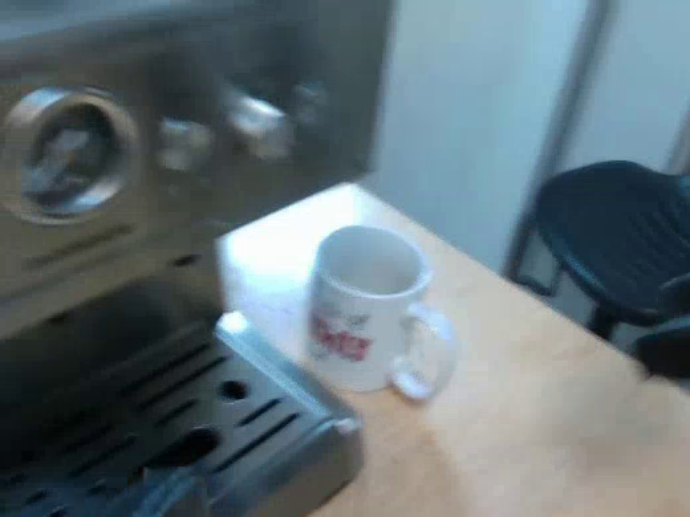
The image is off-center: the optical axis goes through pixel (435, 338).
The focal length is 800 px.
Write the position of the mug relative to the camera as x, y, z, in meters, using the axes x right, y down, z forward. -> (-0.046, -0.045, 0.595)
